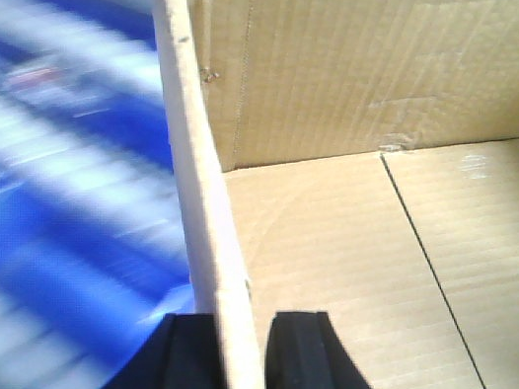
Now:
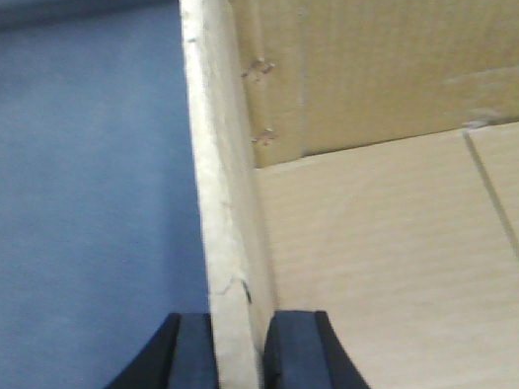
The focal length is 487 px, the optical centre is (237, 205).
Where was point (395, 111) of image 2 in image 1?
[328, 133]
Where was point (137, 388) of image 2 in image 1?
on the gripper
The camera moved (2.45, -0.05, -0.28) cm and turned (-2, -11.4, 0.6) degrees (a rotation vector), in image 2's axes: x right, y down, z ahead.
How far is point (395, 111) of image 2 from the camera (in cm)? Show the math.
Same point in image 1: (328, 133)
Lens distortion: small
Corrected for the turn = (328, 133) rotated by (2, 11.4, -0.6) degrees = (434, 109)
Disparity in x = 434 - 395 = 39 px
Pixels from centre = 434 - 237 = 197 px
Depth = (focal length * move right - pixels from centre * move ahead) / disparity = (487 * 2.45 - 197 * (-0.28)) / 39 = (1193.15 - (-55.16)) / 39 = 1248.31 / 39 = 32.0 cm
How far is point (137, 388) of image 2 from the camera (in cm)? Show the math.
Same point in image 1: it moves with the camera, so can't triangulate
Estimated depth ~ 7.9 cm
